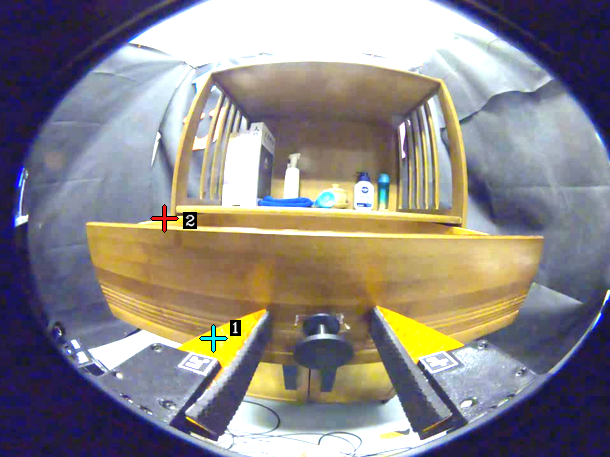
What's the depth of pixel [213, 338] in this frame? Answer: Roughly 0.091 m
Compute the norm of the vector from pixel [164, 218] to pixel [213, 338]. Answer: Roughly 1.206 m
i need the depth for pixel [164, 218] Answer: Roughly 0.996 m
